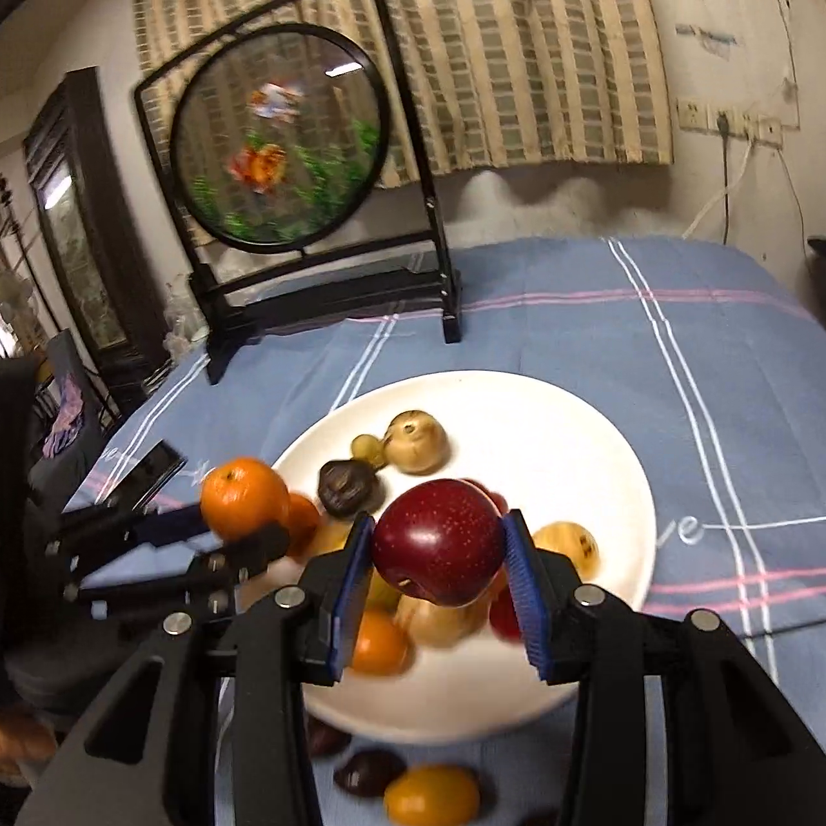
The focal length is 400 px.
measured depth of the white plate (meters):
0.272
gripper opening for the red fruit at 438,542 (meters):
0.035
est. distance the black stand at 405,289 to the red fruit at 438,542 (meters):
0.408
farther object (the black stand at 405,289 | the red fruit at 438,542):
black stand
